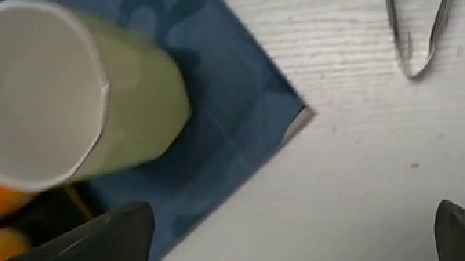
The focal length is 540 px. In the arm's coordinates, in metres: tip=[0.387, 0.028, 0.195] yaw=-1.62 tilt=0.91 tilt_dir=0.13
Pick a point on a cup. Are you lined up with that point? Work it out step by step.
Cup: at (142, 113)
Spot straight below the gripper: (369, 184)
Gap right in the image: about -0.100 m
Gap up in the image: about 0.036 m
Image right, in the arm's axes = (cos(yaw), sin(yaw)) = (cos(-1.62), sin(-1.62)) = (-0.049, -0.999)
Image up, in the arm's axes = (-sin(yaw), cos(yaw)) = (0.999, -0.049)
Move = gap right * image right + gap up * image up = -0.100 * (-0.049, -0.999) + 0.036 * (0.999, -0.049) = (0.041, 0.098) m
New position = tip + move = (0.387, 0.028) + (0.041, 0.098) = (0.428, 0.126) m
Length of the move = sqrt(0.041^2 + 0.098^2) = 0.106 m
Lined up (within 0.02 m)? 0.106 >= 0.02, so no
